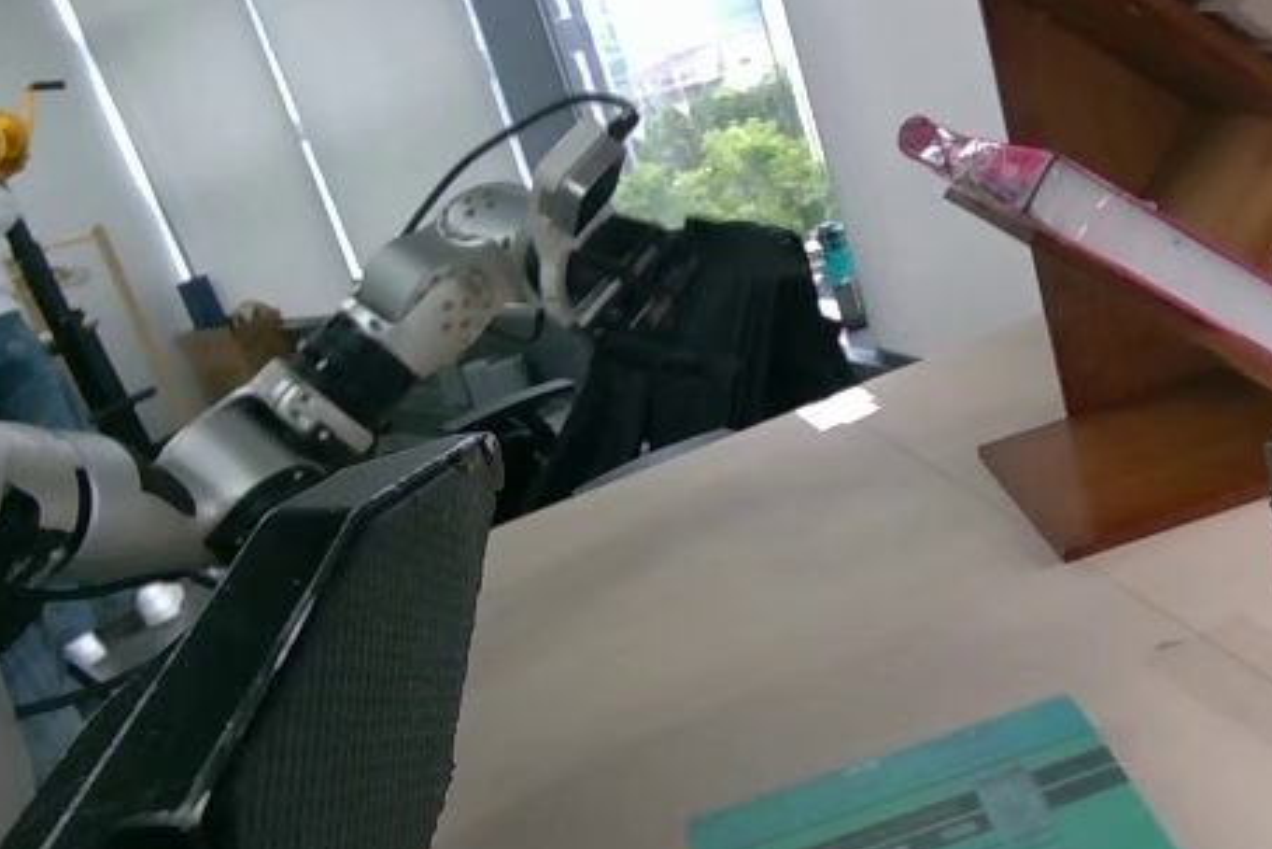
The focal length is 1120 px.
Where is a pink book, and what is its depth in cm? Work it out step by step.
Pixel: (1029, 186)
Edge pixels: (1093, 259), (1126, 194)
Span in the image = √((1126 − 1093)² + (259 − 194)²) = 73 px
Actual span ≈ 2.9 cm
Distance from the camera = focal length × actual span / span in the image = 1120 × 2.9 / 73 = 44.5 cm
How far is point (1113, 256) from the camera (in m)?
0.461
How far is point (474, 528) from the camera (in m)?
0.098
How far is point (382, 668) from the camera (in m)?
0.074
